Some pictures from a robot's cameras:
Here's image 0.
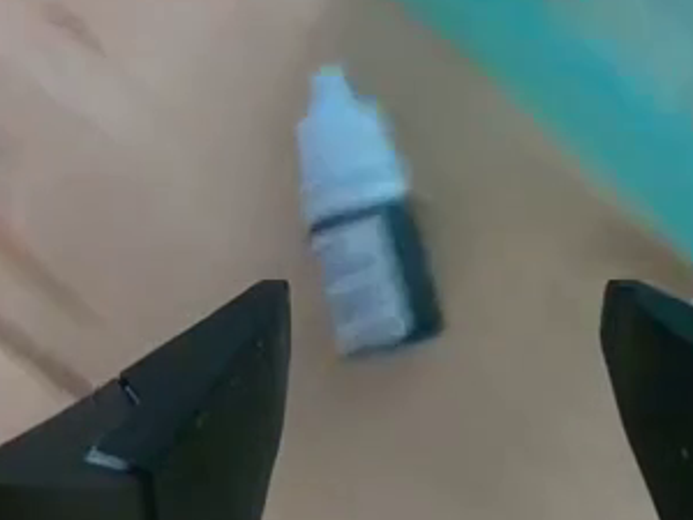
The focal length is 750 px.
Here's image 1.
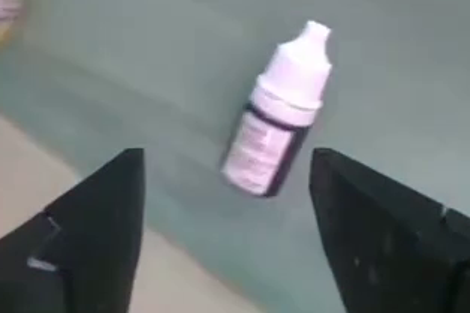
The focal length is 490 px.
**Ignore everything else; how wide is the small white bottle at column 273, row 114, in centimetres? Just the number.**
2.0

